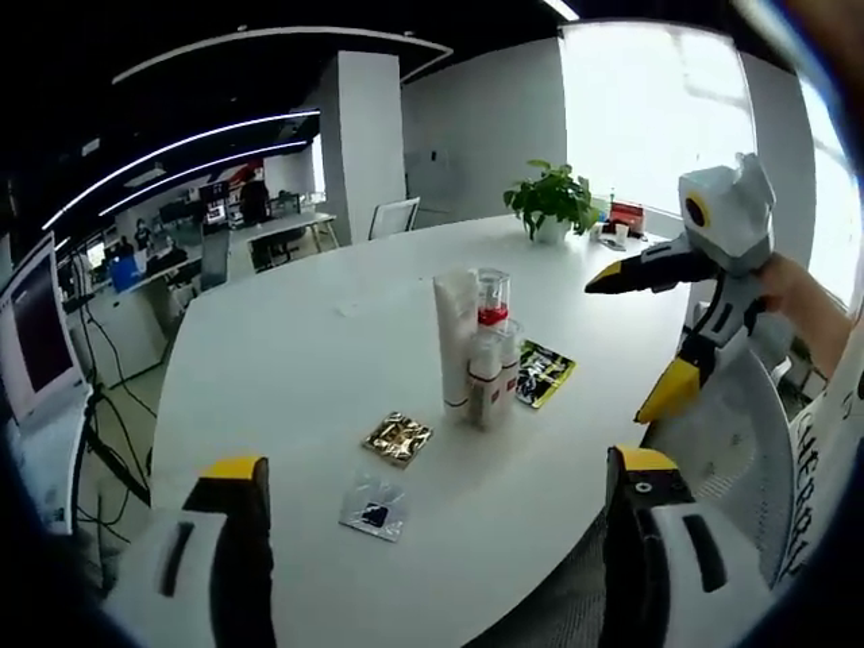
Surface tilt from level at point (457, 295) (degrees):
82
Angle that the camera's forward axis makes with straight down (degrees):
60
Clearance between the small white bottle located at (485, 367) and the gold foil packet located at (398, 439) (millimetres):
45
